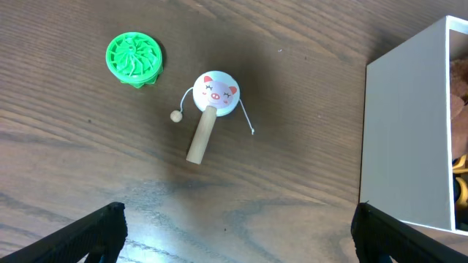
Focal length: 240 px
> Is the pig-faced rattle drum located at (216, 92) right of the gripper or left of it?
Left
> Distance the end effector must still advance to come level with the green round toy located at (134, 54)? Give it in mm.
165 millimeters
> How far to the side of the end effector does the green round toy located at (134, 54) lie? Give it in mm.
97 millimeters left
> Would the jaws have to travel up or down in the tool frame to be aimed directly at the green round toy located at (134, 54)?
Up
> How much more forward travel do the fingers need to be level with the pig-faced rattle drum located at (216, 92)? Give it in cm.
17 centimeters
